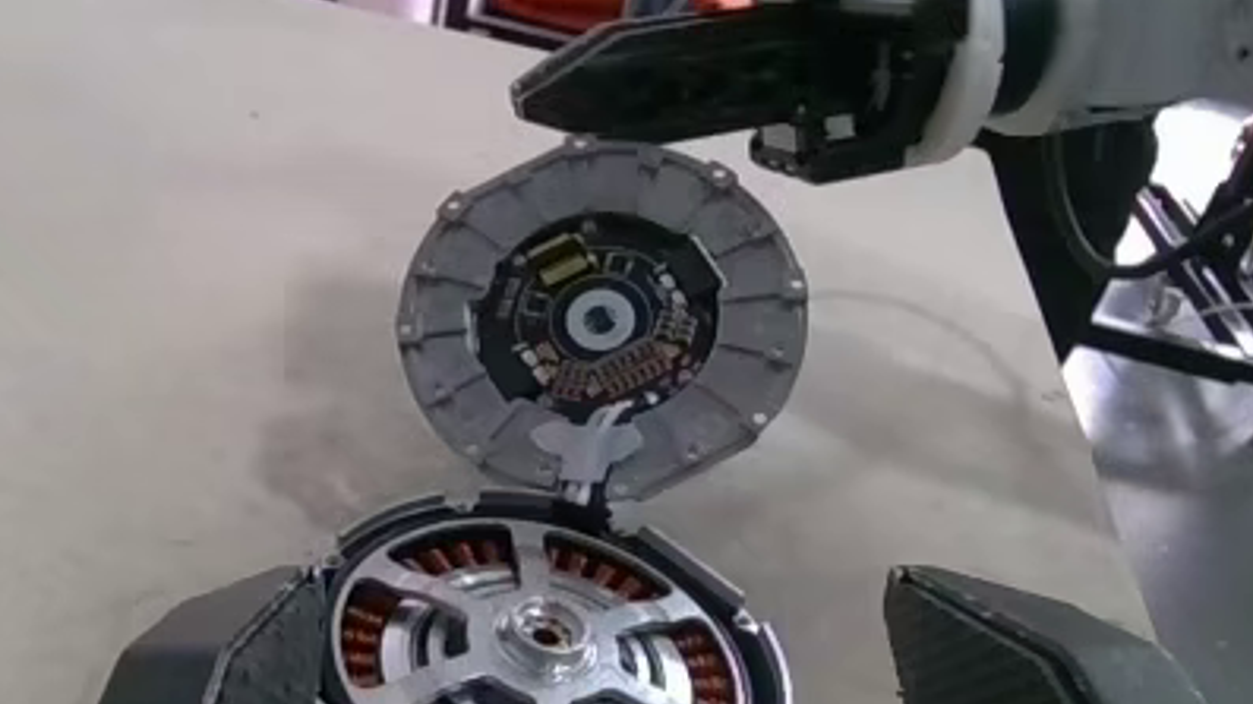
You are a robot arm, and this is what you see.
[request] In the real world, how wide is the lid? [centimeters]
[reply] 8.3 cm
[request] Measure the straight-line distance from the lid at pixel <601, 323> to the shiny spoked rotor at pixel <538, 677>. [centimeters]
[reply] 8.6 cm
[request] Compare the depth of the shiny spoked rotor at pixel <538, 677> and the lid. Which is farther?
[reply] the lid
